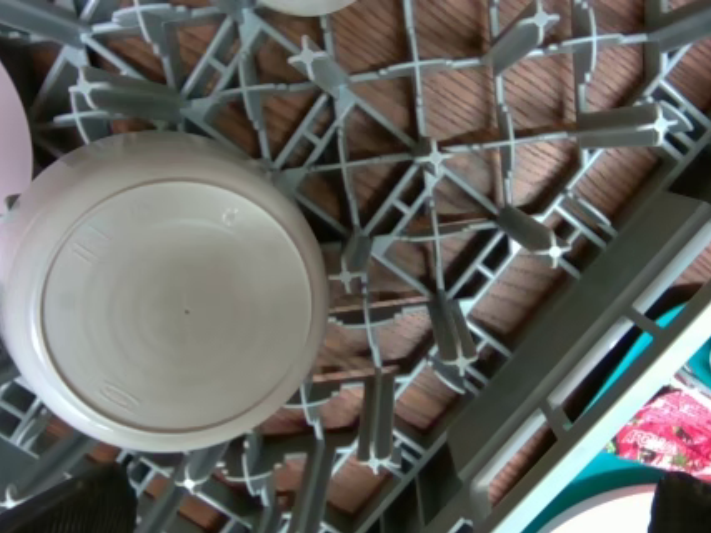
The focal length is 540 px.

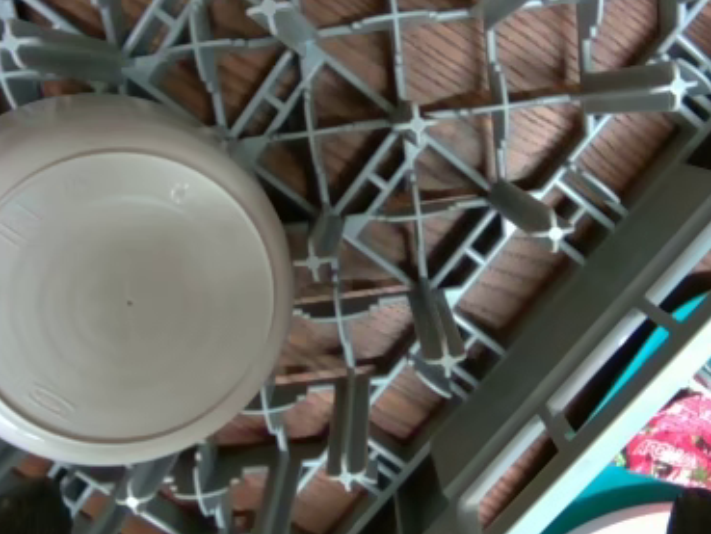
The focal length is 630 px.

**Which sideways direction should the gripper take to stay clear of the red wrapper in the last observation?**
Left.

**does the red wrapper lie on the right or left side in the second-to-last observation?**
Right.

